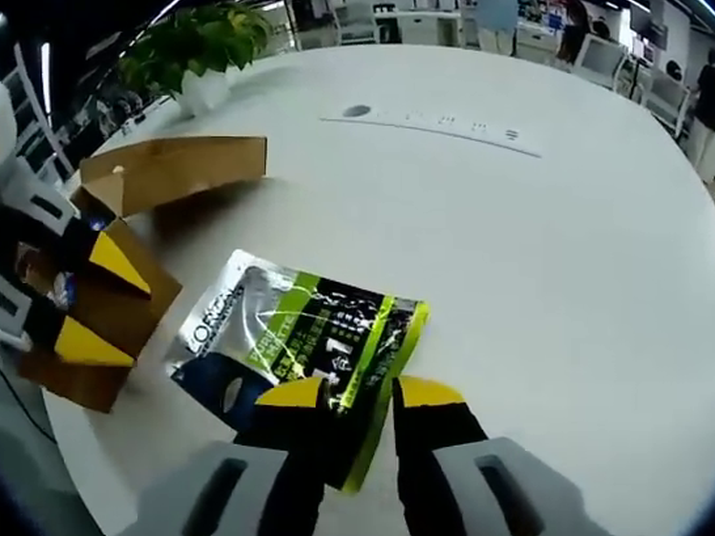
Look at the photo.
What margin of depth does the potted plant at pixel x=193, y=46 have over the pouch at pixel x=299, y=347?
About 194 millimeters.
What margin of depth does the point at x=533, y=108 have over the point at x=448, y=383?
About 174 millimeters.
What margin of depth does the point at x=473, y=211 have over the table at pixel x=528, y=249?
About 29 millimeters.
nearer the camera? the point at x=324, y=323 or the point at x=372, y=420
Should be the point at x=372, y=420.
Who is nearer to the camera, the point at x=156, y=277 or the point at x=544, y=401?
That's the point at x=544, y=401.
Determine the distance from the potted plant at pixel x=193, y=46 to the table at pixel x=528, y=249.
Around 677 millimeters, point to point.
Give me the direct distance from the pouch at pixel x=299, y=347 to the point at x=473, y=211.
Roughly 167 millimeters in a straight line.
